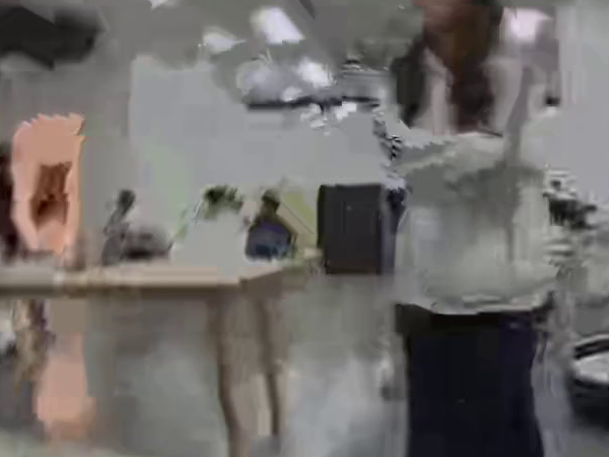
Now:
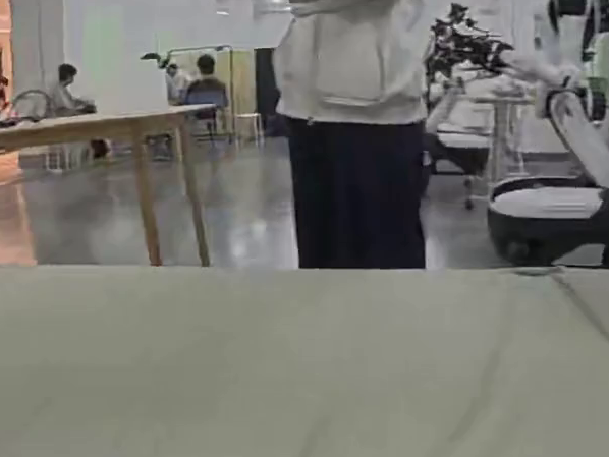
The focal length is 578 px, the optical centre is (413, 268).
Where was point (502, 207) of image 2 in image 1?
[587, 372]
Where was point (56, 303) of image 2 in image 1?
out of view
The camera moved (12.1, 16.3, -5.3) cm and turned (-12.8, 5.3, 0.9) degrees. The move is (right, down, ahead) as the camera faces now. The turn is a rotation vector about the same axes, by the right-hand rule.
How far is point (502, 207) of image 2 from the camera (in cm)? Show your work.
Match in image 1: (587, 372)
Lens distortion: too large to triangulate
Estimated depth ~ 253.9 cm
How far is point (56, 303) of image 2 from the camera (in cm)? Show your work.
Match in image 1: out of view, so can't triangulate
Estimated depth ~ 90.4 cm
